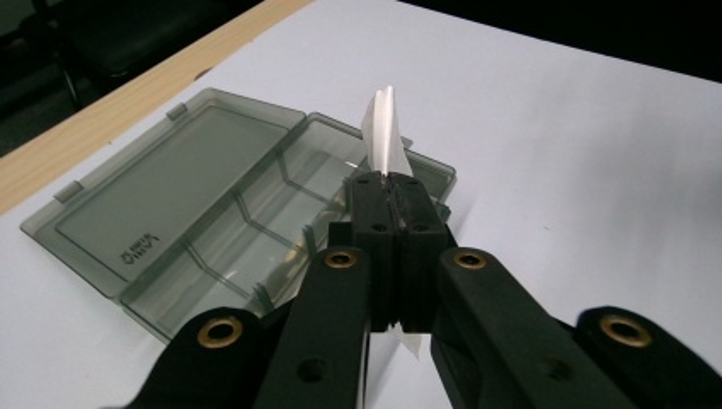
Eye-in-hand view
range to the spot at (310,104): 38.2 centimetres
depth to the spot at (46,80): 142.2 centimetres
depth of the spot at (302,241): 24.2 centimetres
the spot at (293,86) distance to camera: 40.0 centimetres
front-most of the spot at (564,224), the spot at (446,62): The spot at (564,224)
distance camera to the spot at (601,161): 33.5 centimetres
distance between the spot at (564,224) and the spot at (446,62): 23.6 centimetres
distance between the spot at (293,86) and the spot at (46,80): 157.5 centimetres
